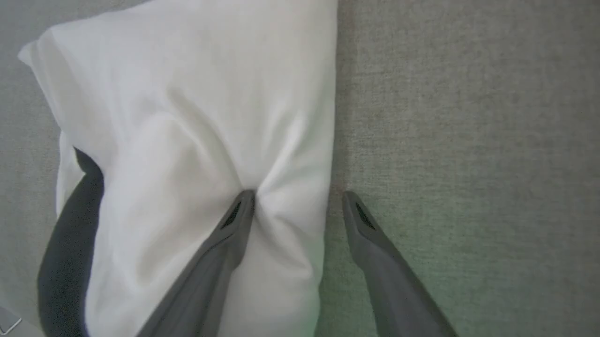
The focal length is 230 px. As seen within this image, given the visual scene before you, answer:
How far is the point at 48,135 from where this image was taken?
0.567ft

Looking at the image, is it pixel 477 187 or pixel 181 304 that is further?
pixel 477 187

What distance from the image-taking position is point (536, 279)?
8.5 cm

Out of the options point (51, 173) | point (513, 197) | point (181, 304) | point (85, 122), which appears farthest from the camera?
point (51, 173)

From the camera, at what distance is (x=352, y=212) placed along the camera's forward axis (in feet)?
0.299

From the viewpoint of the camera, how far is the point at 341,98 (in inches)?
4.37

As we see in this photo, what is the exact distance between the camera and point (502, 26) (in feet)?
0.320

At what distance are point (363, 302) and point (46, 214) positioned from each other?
0.230 meters

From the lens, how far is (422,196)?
9.8 centimetres

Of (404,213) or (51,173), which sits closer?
(404,213)

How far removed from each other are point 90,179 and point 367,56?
0.548ft

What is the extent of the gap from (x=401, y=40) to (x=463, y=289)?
0.113 meters

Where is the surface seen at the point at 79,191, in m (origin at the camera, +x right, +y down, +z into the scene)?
(-0.127, 0.014, 0.131)

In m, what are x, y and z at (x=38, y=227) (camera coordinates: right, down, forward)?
(-0.199, 0.046, 0.168)

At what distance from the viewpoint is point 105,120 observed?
12.2cm

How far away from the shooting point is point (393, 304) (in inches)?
2.38

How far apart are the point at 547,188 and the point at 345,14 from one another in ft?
0.388
